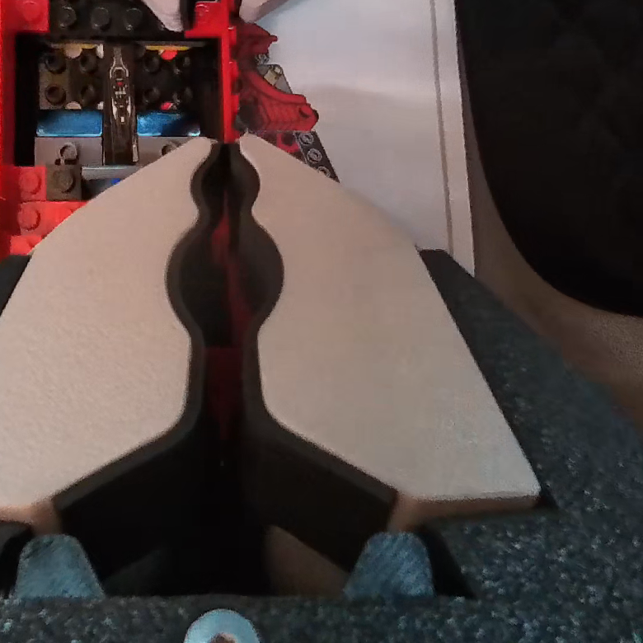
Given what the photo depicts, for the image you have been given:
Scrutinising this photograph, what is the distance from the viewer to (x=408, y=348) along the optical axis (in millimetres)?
84

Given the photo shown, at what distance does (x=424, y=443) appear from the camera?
0.247ft

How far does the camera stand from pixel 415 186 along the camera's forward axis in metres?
0.180

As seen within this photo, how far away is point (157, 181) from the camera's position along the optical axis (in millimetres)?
106

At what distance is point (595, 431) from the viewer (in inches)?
3.09
